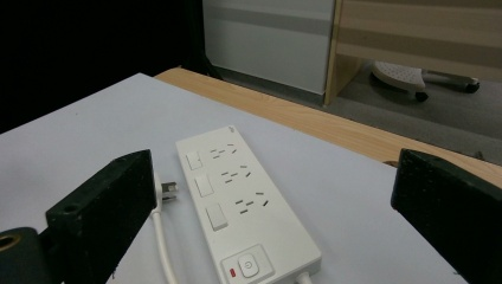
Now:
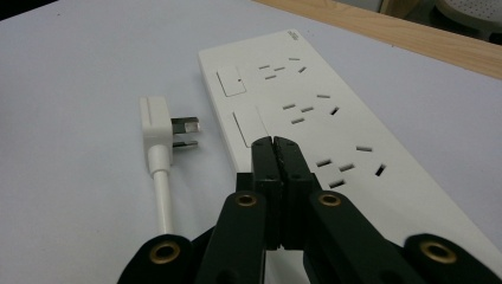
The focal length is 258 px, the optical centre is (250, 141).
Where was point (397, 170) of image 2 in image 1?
[273, 203]
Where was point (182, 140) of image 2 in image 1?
[167, 195]
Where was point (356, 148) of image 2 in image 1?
[256, 193]
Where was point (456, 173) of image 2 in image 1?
[313, 202]
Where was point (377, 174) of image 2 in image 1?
[263, 205]
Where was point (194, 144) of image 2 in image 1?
[174, 198]
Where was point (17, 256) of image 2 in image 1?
hidden
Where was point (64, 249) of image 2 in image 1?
hidden
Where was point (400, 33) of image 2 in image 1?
[306, 117]
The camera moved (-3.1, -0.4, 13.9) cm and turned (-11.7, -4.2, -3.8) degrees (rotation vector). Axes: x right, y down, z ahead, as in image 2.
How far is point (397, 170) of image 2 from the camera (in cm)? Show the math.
In image 1: (273, 203)
Lens distortion: small
Corrected for the turn = (273, 203) rotated by (11.7, 4.2, 3.8) degrees = (289, 151)
Shift in x = 289 − 397 = -108 px
Pixels from centre = 289 − 250 = 39 px
Depth = (focal length × move right − pixels from centre × move ahead) / shift = (258 × (-3.1) − 39 × 13.9) / (-108) = (-799.8 − 542.1) / (-108) = -1341.9 / (-108) = 12.4 cm
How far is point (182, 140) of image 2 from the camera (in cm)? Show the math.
In image 1: (167, 195)
Lens distortion: small
Corrected for the turn = (167, 195) rotated by (11.7, 4.2, 3.8) degrees = (187, 136)
Shift in x = 187 − 182 = 5 px, too small to triangulate
Depth by eye ≈ 17.1 cm
